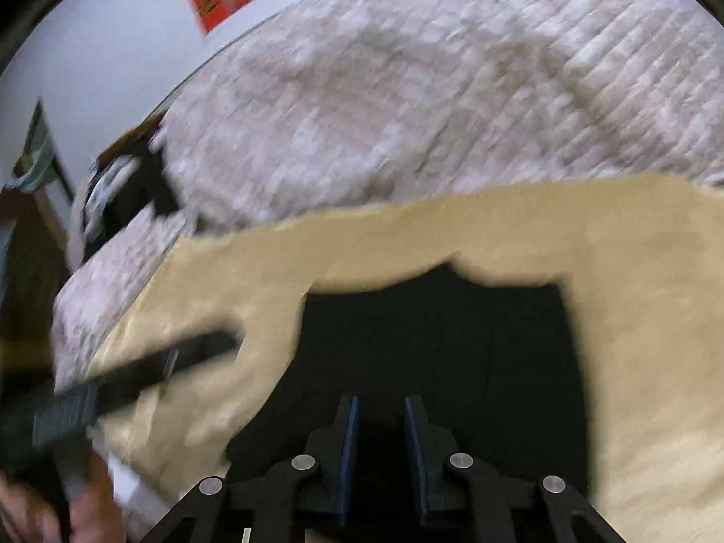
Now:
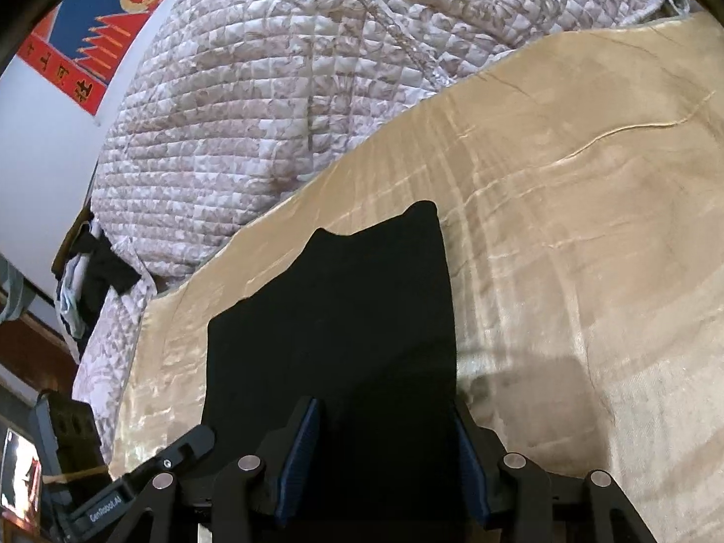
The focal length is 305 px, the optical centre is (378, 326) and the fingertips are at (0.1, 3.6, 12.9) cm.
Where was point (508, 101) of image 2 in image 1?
[617, 221]
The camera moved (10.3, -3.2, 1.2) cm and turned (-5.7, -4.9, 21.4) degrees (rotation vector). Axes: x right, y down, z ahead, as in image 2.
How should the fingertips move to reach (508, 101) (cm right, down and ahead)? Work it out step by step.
Same point in image 1: (617, 221)
Lens distortion: too large to triangulate
Depth ≈ 18.9 cm
Right of the camera ≈ 11.1 cm
Down from the camera ≈ -19.2 cm
Offset = (right, down, depth) − fingertips = (11.1, -19.2, 18.9) − (0.1, 3.6, 12.9) = (11.0, -22.8, 6.0) cm
Between the fingers? no
